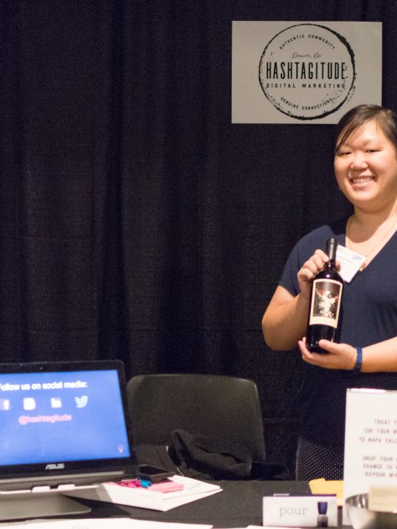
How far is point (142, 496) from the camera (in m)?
1.98
